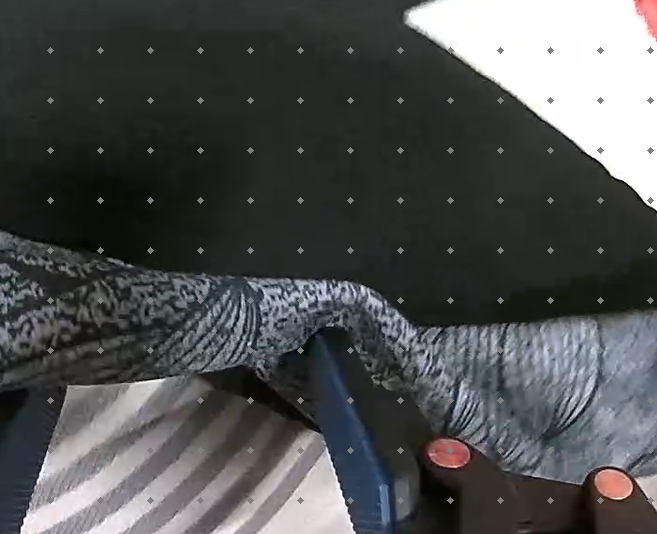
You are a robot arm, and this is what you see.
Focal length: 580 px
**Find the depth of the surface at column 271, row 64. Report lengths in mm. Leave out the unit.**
164

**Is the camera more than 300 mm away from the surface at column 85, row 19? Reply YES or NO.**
NO

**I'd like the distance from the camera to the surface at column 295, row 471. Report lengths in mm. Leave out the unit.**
186

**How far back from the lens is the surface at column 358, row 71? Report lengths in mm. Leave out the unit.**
182

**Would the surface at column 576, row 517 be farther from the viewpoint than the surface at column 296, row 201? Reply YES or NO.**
NO

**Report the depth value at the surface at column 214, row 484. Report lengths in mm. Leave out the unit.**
171

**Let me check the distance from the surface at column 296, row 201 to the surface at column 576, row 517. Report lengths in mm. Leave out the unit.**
115

